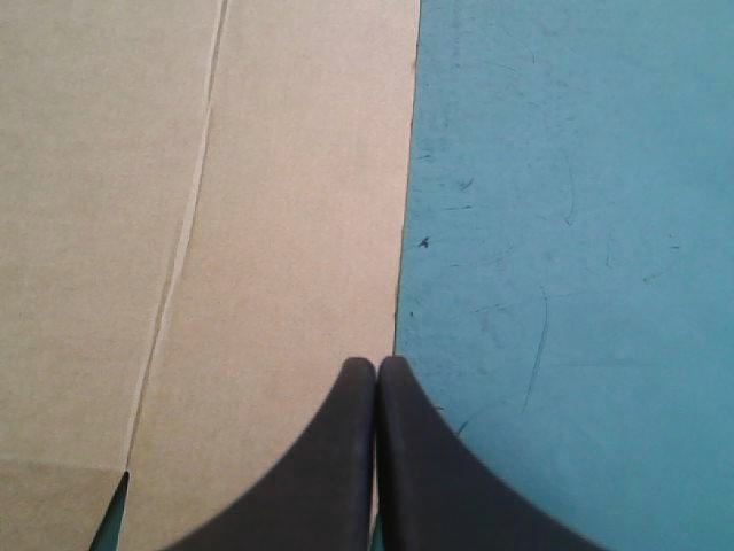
The camera sees the box at pixel 229,172 at a depth of 26.0 cm.
The straight-line distance between the surface at 541,344 and the box at pixel 229,172 is 15.5 cm.
The vector from the surface at 473,126 to the surface at 327,245 has a length of 8.6 cm.
The photo places the surface at 327,245 at a depth of 24.5 cm.
Taking depth into account, the surface at 399,501 and the surface at 721,357 are 19.7 cm apart.
Of the surface at 729,114 and the surface at 399,501, the camera is farther from the surface at 729,114.
Seen from the camera, of the surface at 473,126 and the surface at 541,344 the further one is the surface at 473,126.
The distance between the lens and the surface at 721,357 is 21.7 cm.
